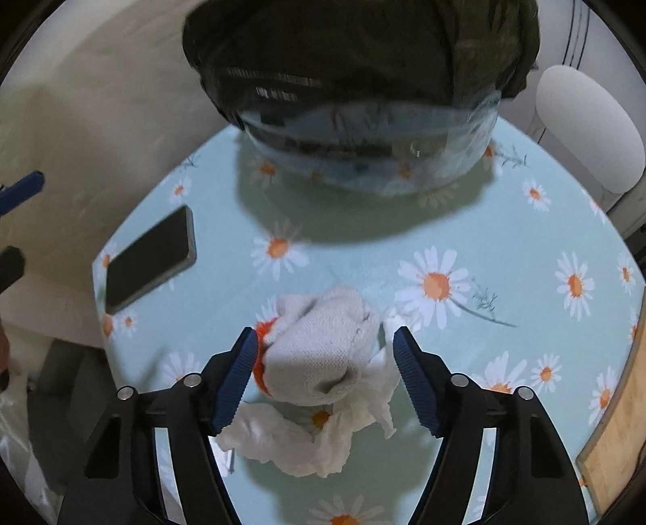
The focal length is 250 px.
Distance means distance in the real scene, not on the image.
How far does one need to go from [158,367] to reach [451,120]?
1.007 ft

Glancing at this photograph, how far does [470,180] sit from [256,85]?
206 millimetres

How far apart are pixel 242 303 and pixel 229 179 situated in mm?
149

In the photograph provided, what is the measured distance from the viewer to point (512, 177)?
19.2 cm

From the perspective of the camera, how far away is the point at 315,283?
0.636ft

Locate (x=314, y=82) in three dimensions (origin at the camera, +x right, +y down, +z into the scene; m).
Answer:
(-0.003, -0.079, 0.084)

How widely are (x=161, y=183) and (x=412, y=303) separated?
0.357 m

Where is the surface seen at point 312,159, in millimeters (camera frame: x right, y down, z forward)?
(-6, -71, 153)

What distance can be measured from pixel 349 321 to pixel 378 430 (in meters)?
0.092

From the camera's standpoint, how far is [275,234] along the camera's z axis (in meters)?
0.217

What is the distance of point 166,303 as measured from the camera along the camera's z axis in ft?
0.711

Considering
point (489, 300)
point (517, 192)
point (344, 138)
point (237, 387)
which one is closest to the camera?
point (237, 387)

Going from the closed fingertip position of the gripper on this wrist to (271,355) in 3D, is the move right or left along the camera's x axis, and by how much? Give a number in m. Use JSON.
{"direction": "left", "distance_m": 0.027}

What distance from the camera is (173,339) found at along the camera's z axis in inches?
7.92

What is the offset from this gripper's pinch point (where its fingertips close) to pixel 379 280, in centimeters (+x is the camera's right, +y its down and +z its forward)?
(4.2, -2.7, 5.5)

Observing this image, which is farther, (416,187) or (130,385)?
(130,385)

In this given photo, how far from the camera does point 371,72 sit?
0.077 metres

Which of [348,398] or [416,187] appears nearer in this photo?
[348,398]

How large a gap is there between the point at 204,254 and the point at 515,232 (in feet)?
0.971

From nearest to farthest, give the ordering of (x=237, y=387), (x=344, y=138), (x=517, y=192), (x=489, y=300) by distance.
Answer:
(x=237, y=387)
(x=344, y=138)
(x=489, y=300)
(x=517, y=192)

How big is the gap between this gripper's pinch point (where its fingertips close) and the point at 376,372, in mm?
41

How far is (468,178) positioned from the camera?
201 millimetres

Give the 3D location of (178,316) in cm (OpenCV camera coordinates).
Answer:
(-13.8, 4.6, 20.9)

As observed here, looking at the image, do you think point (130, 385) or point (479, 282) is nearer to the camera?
point (479, 282)

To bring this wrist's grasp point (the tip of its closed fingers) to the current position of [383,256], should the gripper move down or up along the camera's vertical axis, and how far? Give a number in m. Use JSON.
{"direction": "up", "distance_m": 0.046}

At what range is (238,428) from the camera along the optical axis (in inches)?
5.51

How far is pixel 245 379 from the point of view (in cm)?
9.5
